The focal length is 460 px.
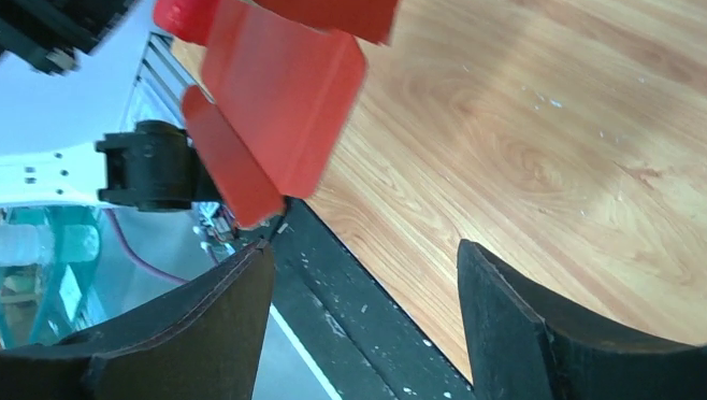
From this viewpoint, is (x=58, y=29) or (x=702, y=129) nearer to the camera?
(x=58, y=29)

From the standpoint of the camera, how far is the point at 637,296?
290 mm

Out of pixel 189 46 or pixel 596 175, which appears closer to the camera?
pixel 596 175

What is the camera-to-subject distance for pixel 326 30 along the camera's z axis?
0.488 feet

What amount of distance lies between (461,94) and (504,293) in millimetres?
299

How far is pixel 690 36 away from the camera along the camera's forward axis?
0.883ft

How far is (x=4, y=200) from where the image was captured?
0.424 metres

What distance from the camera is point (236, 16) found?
0.861ft

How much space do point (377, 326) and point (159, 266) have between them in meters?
0.405

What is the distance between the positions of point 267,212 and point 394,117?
233 millimetres

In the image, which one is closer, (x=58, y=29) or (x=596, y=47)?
(x=58, y=29)

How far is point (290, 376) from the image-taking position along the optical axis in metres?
0.500

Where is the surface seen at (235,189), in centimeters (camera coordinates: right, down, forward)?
(-5.7, -0.5, 22.6)

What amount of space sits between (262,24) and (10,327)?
1.001 metres

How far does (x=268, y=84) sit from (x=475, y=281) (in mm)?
152

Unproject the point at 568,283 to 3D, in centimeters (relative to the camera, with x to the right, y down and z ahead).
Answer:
(15.0, 5.8, 31.7)

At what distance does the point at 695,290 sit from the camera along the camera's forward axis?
26.9 centimetres

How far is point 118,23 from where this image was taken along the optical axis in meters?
0.235

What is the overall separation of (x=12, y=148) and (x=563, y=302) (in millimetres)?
808

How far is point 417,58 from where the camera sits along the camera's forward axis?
39.6 cm

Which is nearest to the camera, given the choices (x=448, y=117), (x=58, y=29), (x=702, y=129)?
(x=58, y=29)

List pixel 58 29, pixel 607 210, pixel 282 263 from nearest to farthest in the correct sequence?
pixel 58 29 < pixel 607 210 < pixel 282 263

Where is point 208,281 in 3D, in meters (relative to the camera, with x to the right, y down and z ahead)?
(-0.033, 0.019, 0.106)
